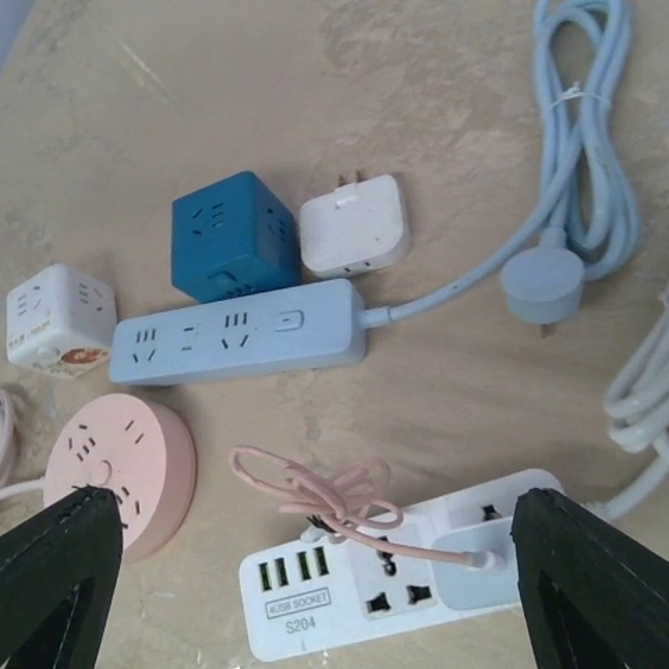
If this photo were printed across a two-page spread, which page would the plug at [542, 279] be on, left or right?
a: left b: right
b

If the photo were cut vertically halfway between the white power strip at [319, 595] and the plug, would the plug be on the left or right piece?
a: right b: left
a

